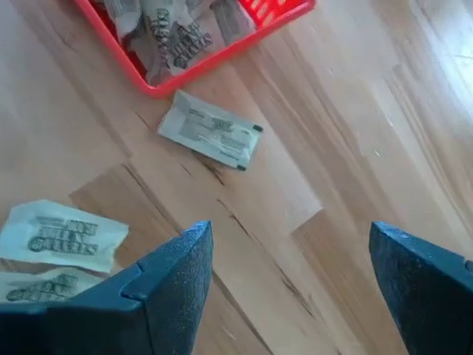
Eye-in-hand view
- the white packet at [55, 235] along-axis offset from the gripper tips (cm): 6.2
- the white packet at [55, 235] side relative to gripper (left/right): left
